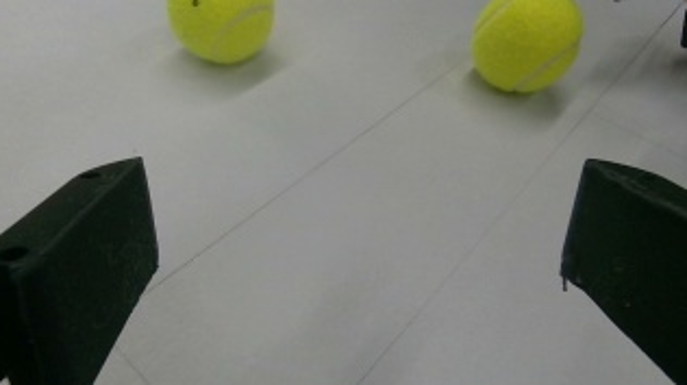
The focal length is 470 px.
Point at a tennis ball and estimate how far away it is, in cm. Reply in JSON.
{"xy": [527, 35], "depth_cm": 27.7}
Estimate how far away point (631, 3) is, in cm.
43.7
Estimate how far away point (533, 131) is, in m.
0.30
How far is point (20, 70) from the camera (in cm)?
29.3
